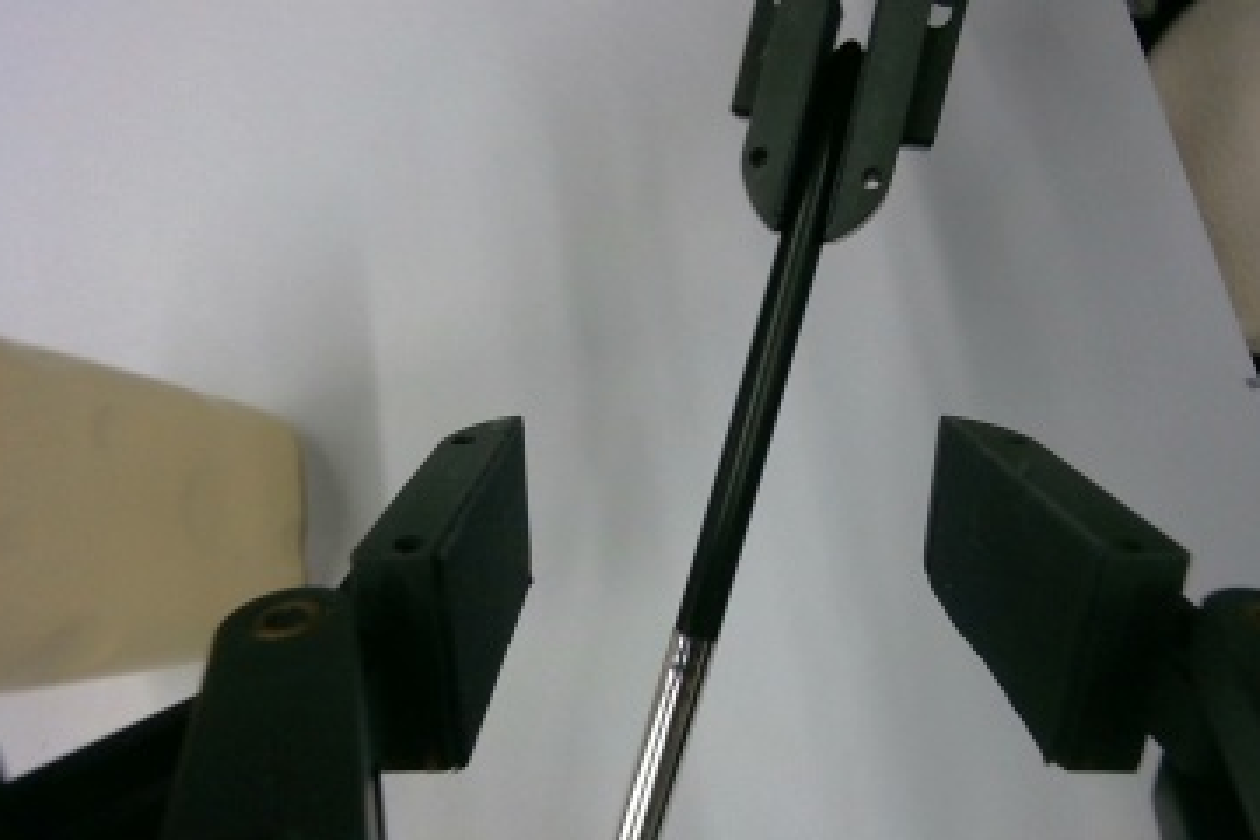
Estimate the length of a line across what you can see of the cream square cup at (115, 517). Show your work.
Actual size ~ 7.5 cm
Opposite edges: (115, 372), (115, 670)
Size in pixels = 670 - 372 = 298 px
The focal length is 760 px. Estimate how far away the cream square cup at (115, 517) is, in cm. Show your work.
Distance from the camera = focal length * actual size / size in pixels = 760 * 7.5 / 298 = 19.1 cm
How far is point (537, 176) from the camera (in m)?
0.28
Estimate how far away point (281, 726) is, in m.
0.06
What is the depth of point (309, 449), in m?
0.28
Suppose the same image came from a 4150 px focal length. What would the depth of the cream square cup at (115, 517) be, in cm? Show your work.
Distance from the camera = focal length * actual size / size in pixels = 4150 * 7.5 / 298 = 104.4 cm
